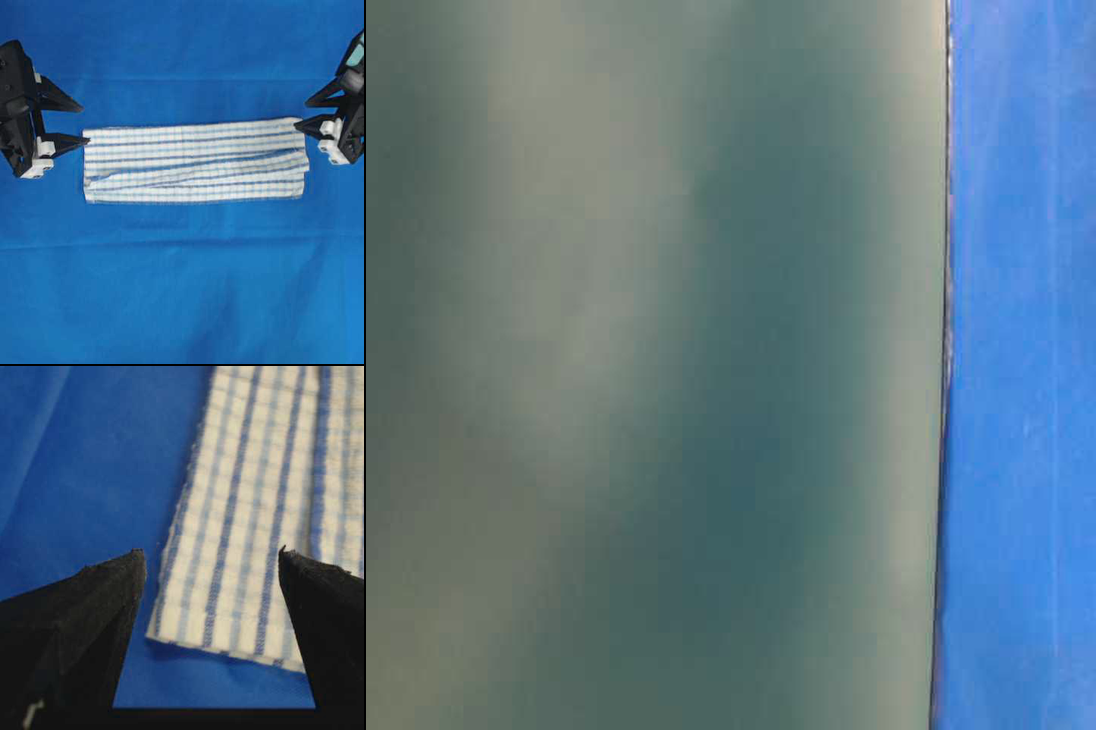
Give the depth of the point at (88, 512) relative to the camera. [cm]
27.1
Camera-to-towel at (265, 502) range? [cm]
27.4
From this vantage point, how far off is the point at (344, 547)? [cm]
26.4
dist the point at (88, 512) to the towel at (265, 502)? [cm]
10.0
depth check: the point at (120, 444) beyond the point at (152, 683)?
yes
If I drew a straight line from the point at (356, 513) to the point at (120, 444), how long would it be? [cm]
14.2
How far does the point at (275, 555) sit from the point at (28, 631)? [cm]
19.9
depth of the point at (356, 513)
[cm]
27.1
